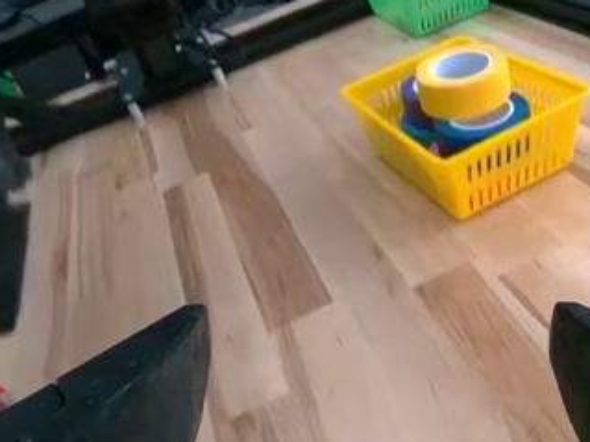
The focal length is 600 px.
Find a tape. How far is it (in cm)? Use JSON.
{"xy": [463, 78], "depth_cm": 37.7}
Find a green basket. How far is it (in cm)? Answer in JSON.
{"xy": [422, 10], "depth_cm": 63.3}
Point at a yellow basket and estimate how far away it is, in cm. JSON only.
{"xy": [467, 180], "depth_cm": 36.3}
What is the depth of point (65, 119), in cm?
70.5
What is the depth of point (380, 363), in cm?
31.6
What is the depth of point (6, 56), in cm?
101.5
